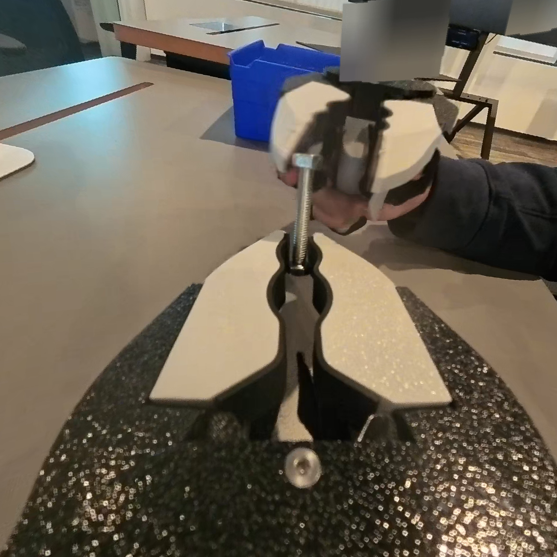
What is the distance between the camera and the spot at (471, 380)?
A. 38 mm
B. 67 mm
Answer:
B
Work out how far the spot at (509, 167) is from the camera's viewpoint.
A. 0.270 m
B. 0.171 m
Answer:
A
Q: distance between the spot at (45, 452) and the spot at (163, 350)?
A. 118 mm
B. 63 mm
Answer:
A
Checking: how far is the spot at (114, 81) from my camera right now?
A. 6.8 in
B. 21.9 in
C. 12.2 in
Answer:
B
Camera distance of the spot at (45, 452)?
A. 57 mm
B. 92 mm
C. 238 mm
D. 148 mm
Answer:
D
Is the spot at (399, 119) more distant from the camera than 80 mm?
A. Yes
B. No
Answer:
A
